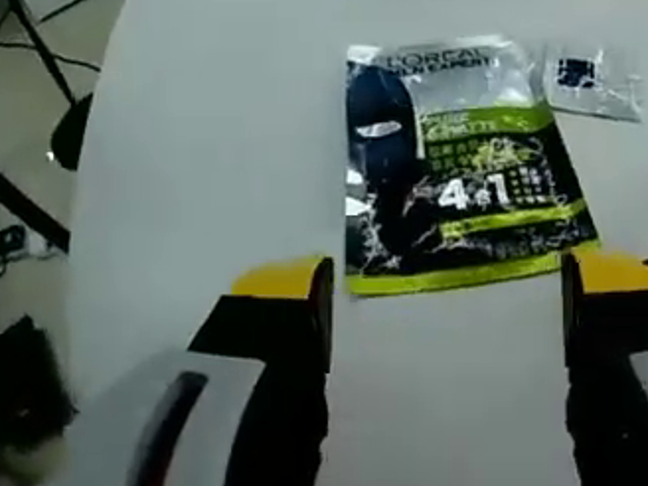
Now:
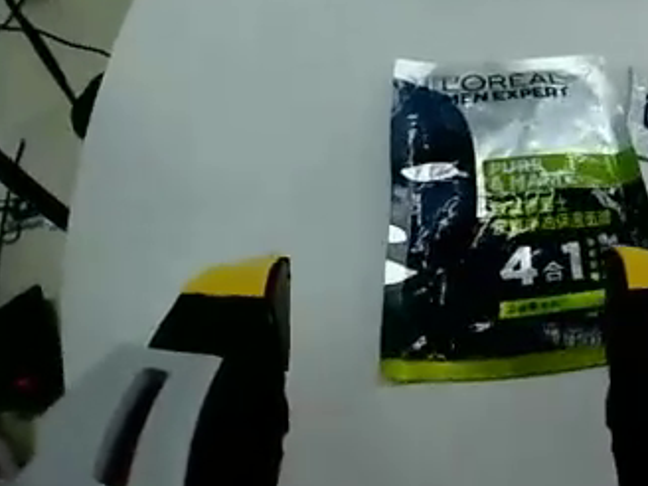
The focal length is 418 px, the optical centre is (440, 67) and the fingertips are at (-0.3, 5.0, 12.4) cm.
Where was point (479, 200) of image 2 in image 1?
[419, 147]
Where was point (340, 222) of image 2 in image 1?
[305, 183]
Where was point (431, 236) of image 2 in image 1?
[380, 179]
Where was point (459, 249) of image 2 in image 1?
[404, 187]
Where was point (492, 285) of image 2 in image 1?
[432, 211]
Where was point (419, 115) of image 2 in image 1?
[369, 87]
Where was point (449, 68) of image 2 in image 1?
[392, 49]
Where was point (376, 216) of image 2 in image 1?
[336, 168]
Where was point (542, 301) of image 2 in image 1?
[474, 221]
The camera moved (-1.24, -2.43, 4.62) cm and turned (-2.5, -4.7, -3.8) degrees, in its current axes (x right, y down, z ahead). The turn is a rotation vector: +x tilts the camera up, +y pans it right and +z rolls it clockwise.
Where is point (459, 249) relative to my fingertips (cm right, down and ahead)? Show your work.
In image 1: (404, 187)
Lens distortion: too large to triangulate
Estimated depth ≈ 15.5 cm
Right of the camera ≈ 0.7 cm
Down from the camera ≈ 7.3 cm
Offset = (right, down, depth) - fingertips = (0.7, 7.3, 15.5) - (-0.3, 5.0, 12.4) = (1.0, 2.3, 3.1) cm
Between the fingers? no
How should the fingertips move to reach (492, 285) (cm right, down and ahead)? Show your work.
In image 1: (432, 211)
Lens distortion: too large to triangulate
Estimated depth ≈ 14.4 cm
Right of the camera ≈ 2.0 cm
Down from the camera ≈ 8.4 cm
Offset = (right, down, depth) - fingertips = (2.0, 8.4, 14.4) - (-0.3, 5.0, 12.4) = (2.3, 3.4, 2.0) cm
Between the fingers? no
